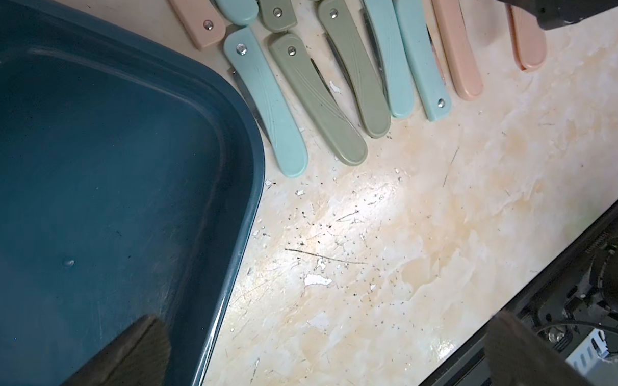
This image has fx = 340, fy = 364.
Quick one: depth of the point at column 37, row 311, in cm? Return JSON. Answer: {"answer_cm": 20.8}
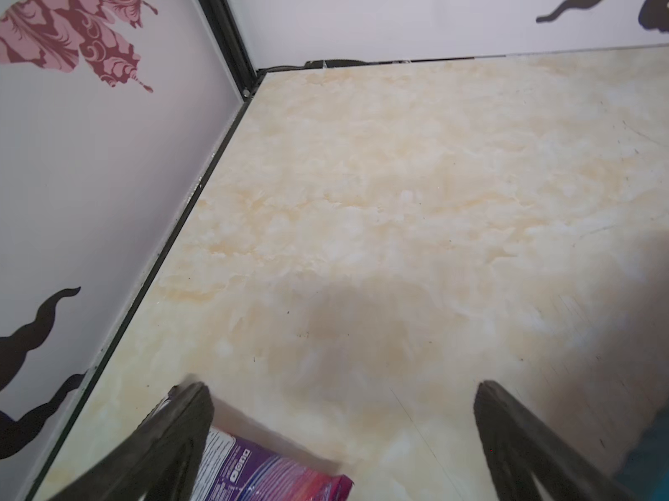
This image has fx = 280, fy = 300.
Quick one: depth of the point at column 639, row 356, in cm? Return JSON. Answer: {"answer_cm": 18.2}
